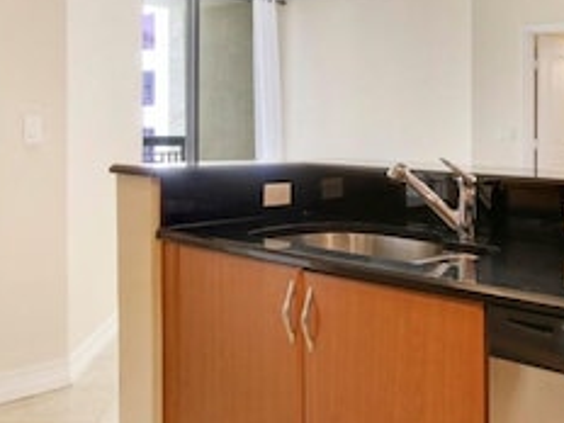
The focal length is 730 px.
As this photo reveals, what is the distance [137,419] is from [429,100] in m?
5.05

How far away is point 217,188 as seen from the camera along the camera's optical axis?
2.34 meters

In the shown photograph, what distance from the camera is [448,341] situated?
4.90 ft

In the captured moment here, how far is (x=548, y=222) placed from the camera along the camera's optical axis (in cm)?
190

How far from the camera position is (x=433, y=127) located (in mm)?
6734

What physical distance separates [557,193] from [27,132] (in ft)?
7.57

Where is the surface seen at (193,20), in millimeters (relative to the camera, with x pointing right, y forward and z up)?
(-847, 7222, 1907)

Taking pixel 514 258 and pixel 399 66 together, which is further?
pixel 399 66

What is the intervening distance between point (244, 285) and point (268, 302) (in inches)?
4.1

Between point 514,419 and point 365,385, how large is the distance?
37cm

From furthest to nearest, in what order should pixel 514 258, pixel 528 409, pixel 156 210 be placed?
pixel 156 210
pixel 514 258
pixel 528 409

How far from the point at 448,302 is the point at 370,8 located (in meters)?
6.19

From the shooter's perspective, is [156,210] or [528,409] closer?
[528,409]

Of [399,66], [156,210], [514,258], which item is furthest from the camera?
[399,66]

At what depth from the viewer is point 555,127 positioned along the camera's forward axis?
5823mm

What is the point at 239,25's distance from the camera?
7946 millimetres

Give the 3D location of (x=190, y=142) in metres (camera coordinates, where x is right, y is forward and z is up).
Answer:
(-0.85, 7.15, 0.69)

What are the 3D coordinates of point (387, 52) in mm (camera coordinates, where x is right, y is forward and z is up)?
(1079, 7110, 1605)

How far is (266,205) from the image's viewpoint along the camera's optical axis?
7.97 ft

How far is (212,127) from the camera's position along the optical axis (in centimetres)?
769

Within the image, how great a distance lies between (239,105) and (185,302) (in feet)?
19.6

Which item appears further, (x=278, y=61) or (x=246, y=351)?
(x=278, y=61)

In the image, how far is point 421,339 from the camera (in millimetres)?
1544
